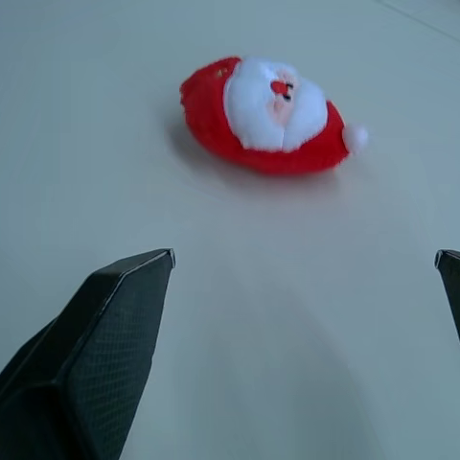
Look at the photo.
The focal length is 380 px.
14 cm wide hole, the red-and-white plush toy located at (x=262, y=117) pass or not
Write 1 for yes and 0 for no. 1
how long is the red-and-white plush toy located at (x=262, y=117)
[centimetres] The overall length of the red-and-white plush toy located at (x=262, y=117) works out to 9.6 cm.
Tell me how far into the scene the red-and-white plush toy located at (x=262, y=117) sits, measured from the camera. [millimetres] The red-and-white plush toy located at (x=262, y=117) lies at roughly 172 mm from the camera.
